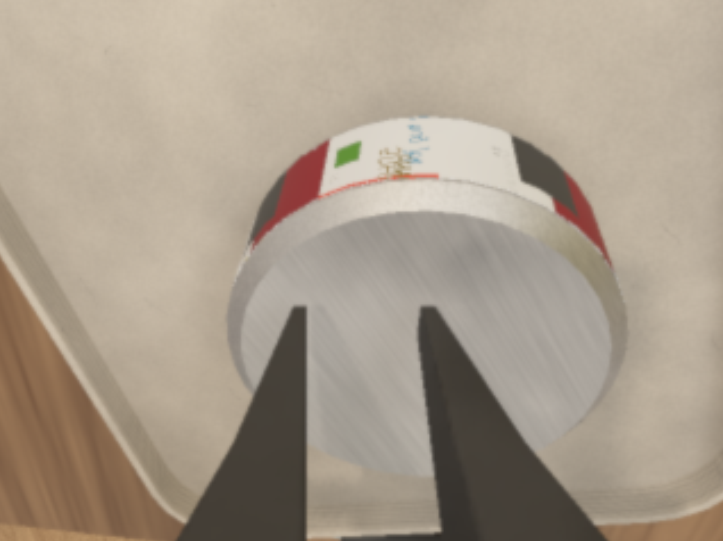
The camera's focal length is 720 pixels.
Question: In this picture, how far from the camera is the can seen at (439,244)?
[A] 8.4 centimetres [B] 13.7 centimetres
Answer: B

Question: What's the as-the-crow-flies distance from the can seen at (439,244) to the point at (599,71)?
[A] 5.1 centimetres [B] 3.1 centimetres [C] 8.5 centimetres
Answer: A

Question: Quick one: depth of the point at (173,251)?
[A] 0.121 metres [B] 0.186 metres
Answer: B

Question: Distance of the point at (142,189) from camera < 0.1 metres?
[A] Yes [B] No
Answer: B

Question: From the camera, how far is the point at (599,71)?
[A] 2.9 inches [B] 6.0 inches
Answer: B

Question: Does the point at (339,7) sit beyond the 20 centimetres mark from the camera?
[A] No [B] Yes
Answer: A

